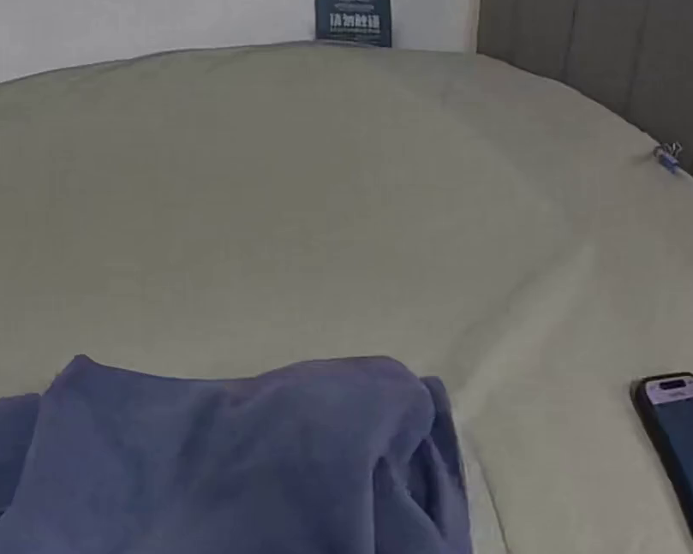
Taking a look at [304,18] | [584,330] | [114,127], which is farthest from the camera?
[304,18]

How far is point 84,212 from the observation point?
1.159 ft

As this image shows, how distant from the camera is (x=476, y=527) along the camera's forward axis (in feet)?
0.664

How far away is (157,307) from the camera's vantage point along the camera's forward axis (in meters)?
0.273

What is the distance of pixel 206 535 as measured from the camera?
0.127 metres

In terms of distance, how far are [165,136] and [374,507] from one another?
1.500ft

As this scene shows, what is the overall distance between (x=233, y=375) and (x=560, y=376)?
0.196 m

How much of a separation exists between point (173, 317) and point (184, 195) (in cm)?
14.8

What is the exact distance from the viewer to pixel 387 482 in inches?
5.56

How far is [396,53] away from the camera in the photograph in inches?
36.21

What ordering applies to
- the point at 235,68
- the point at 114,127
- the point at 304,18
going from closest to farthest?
the point at 114,127
the point at 235,68
the point at 304,18

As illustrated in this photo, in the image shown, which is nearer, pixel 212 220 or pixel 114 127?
pixel 212 220

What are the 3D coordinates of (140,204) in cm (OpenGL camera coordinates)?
(-16.0, 6.3, -36.8)

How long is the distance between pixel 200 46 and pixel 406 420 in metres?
1.015

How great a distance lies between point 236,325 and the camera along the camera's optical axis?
0.272m

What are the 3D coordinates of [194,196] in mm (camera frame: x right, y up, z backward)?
(-120, 68, -383)

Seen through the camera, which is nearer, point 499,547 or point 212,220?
point 499,547

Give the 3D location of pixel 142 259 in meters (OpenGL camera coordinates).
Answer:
(-0.135, 0.015, -0.310)

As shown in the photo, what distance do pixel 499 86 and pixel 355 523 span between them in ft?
2.532

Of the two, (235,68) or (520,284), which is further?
(235,68)

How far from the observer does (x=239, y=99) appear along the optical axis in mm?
600

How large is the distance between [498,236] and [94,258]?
0.303 meters

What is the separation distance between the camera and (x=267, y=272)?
313mm
